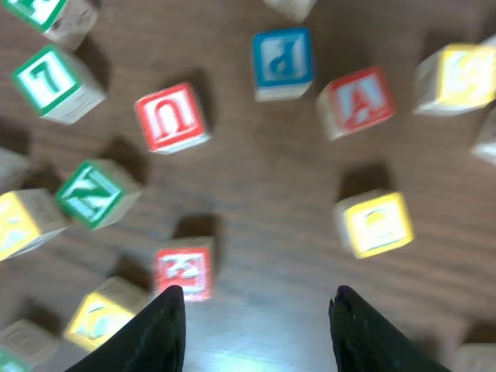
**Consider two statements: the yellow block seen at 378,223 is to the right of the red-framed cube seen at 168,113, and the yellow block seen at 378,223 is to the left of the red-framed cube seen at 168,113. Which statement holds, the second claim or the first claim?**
the first claim

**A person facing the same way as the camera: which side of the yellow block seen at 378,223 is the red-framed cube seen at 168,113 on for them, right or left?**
left

